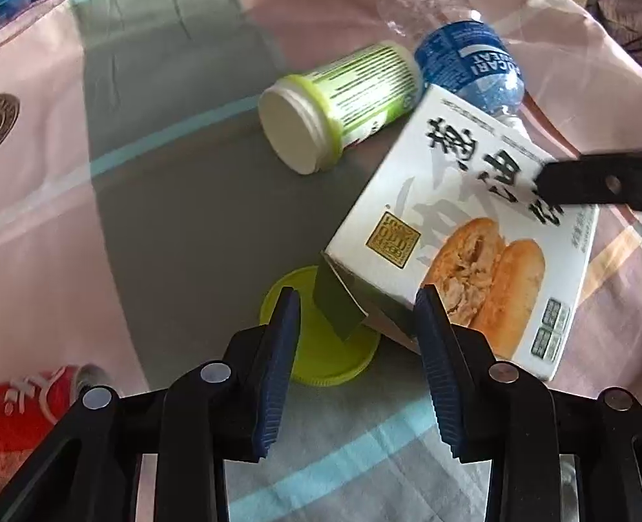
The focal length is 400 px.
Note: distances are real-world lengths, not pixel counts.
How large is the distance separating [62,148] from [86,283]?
10.9cm

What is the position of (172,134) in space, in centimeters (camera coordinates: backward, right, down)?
(-23.0, -9.5, -7.7)

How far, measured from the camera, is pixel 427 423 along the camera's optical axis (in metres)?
0.167

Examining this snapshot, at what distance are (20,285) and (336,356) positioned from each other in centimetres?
18.4

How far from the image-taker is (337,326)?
16.7 centimetres

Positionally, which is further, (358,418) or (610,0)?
(610,0)

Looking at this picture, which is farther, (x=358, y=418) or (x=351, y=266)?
(x=358, y=418)

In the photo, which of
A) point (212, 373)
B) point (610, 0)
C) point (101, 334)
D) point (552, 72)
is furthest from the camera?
point (610, 0)

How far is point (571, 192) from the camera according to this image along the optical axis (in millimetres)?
128

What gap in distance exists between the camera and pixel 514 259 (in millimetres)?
132

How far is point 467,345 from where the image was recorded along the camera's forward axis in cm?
8.8

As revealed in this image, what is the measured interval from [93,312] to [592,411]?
0.209m

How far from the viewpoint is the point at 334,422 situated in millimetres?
166

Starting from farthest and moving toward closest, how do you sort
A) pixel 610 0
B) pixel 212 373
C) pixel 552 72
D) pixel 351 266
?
1. pixel 610 0
2. pixel 552 72
3. pixel 351 266
4. pixel 212 373

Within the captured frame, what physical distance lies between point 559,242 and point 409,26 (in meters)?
0.195

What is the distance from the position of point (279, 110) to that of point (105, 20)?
0.226 metres

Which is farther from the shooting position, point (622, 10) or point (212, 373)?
point (622, 10)

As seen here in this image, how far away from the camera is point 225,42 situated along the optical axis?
0.891 feet

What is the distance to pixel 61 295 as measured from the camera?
184 mm

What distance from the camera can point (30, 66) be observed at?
0.832 feet

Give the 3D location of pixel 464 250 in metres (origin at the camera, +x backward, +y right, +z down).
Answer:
(-0.132, 0.050, -0.003)

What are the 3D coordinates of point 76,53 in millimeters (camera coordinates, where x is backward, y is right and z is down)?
(-269, -224, -172)

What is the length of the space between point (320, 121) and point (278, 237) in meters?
0.063
